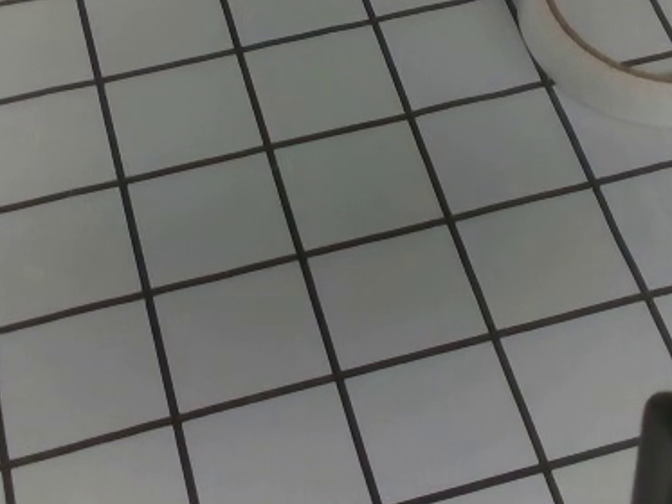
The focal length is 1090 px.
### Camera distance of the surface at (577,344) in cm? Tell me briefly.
About 34.8 centimeters.

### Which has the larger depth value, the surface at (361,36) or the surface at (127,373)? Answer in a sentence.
The surface at (361,36) lies farther out.

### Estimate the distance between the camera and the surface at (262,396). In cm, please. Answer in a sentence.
That's 33.6 centimeters.

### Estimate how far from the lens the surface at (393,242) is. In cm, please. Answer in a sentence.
The surface at (393,242) sits about 36.1 centimeters away.

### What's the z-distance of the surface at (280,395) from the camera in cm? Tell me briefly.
Somewhere near 33.6 centimeters.

